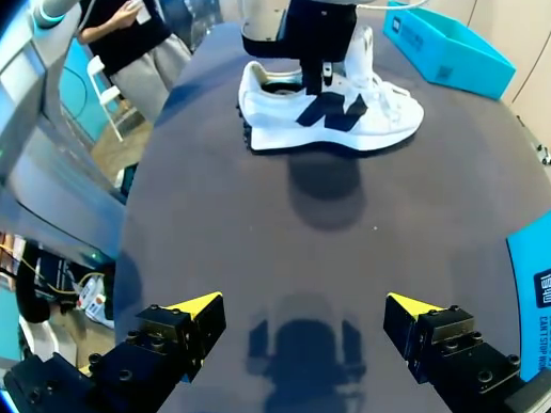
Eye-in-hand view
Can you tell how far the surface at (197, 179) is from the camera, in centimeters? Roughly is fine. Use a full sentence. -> The z-distance from the camera to the surface at (197, 179) is 34 centimeters.
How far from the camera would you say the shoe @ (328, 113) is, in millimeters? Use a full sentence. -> The shoe @ (328, 113) is at a depth of 266 millimeters.
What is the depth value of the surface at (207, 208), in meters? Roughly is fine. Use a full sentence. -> The surface at (207, 208) sits 0.31 meters from the camera.
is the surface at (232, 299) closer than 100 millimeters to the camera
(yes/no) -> No
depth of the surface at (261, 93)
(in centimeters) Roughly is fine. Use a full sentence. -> The surface at (261, 93) lies at roughly 27 centimeters from the camera.
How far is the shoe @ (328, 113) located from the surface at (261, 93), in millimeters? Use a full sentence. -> From the shoe @ (328, 113) to the surface at (261, 93) it is 92 millimeters.
